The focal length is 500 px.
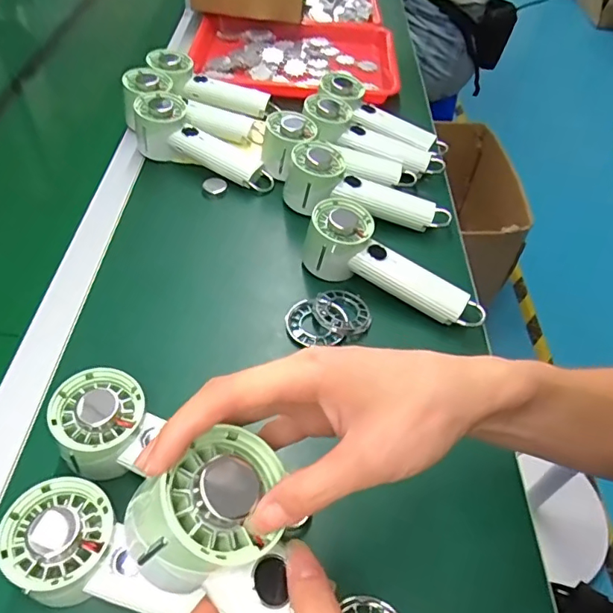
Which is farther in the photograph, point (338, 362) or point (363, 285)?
point (363, 285)

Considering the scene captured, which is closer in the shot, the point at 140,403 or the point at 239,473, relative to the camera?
the point at 239,473

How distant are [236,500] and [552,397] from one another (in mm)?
175

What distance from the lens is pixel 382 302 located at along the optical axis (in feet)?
1.667

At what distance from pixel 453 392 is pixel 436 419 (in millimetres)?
15

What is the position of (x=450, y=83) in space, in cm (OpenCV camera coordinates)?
(39.4, -60.7, 137.5)

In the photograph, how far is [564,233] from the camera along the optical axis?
156.8 centimetres

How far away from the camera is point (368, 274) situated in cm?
50.7

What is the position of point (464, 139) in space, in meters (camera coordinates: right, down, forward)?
(0.454, -0.480, 1.451)

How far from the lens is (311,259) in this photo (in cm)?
51.8

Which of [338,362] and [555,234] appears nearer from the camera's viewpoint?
[338,362]

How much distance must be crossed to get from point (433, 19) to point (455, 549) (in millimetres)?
1289

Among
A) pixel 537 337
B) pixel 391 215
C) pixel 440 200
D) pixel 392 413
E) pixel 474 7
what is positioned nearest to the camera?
pixel 392 413

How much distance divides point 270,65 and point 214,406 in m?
0.731

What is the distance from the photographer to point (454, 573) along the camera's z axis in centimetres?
35.2

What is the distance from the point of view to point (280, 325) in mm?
490

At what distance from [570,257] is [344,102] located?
1.254m

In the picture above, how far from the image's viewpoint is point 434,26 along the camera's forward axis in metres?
1.269

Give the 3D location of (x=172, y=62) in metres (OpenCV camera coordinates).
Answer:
(-0.184, -0.336, 0.693)

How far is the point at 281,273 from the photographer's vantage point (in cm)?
54.7

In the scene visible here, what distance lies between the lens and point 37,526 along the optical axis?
11.62 inches

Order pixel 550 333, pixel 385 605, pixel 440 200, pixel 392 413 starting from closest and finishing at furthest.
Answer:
pixel 392 413 → pixel 385 605 → pixel 440 200 → pixel 550 333

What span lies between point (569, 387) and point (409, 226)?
33.8 centimetres
